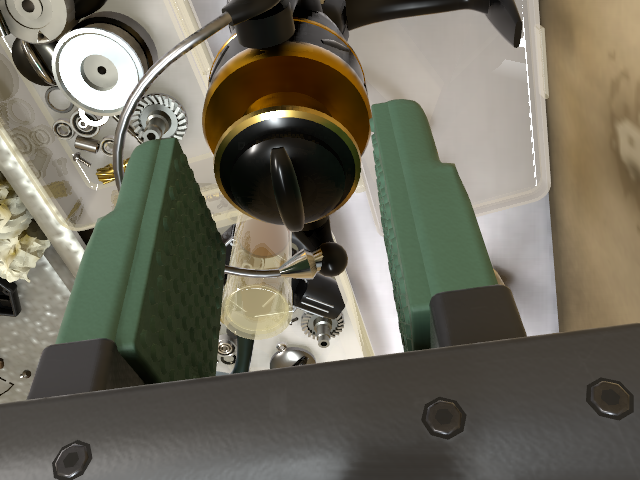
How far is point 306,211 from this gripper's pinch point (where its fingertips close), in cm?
0.8

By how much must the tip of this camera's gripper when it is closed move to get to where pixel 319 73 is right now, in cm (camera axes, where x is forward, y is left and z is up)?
(0.3, -0.7, 2.7)

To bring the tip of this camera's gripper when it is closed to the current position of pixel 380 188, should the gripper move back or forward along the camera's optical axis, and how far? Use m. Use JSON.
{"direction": "back", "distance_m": 0.020}

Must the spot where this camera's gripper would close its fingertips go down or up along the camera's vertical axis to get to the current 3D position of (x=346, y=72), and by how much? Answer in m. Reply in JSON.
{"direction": "up", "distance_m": 0.028}

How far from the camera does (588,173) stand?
0.700 ft

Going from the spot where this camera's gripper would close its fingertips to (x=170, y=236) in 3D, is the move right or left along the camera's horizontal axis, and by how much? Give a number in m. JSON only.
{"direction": "left", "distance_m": 0.021}

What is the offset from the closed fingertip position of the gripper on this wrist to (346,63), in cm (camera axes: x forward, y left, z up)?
(0.7, -1.4, 3.1)

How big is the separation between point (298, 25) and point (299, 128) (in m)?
0.035

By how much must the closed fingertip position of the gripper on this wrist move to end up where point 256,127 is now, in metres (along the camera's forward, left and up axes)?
(-0.008, 0.007, 0.012)

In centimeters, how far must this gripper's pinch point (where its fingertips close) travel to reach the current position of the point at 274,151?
1.3

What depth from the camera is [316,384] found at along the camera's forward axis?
0.067 metres

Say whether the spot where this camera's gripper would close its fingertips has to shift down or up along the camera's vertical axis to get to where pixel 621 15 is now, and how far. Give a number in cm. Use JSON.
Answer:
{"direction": "up", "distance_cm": 5.0}

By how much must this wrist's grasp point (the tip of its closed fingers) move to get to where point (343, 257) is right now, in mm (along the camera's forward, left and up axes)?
(26, -14, -18)

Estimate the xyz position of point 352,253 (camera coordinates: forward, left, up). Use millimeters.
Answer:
(285, -17, -7)

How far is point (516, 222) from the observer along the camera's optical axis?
0.278 m

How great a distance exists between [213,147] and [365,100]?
0.042 m

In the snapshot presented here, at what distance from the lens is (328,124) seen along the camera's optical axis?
12.4 centimetres

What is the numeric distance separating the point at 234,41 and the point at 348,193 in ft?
0.161

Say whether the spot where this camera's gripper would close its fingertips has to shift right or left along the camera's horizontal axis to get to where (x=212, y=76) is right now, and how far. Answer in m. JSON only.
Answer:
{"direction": "left", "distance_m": 0.021}

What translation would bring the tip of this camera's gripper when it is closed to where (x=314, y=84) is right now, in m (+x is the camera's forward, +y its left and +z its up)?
(0.005, -0.006, 0.025)
